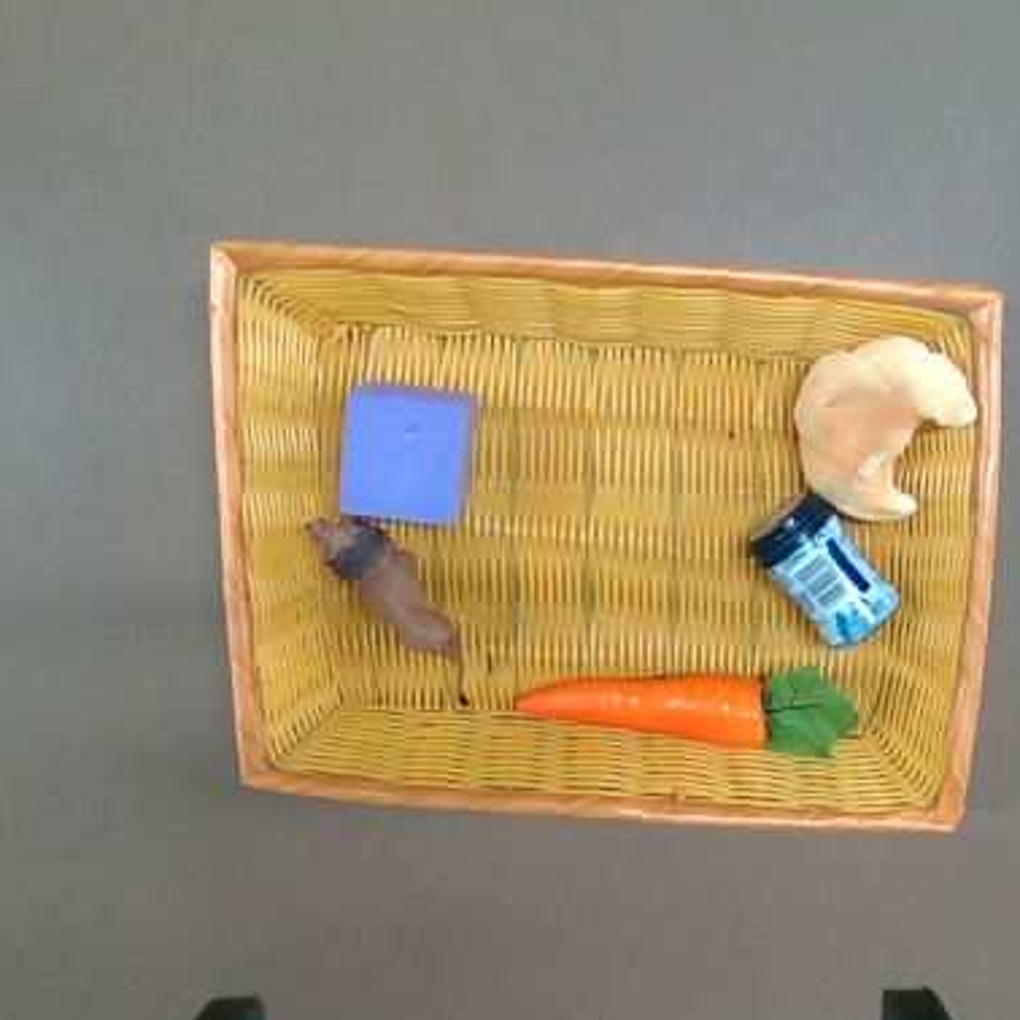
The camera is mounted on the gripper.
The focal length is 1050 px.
<question>Let's figure out how wide the yellow wicker tray is. [metres] Roughly is fine.</question>
<answer>~0.39 meters.</answer>
<question>If I'm looking through this camera, how far away is the yellow wicker tray? [metres] Roughly is fine.</question>
<answer>~0.54 meters.</answer>
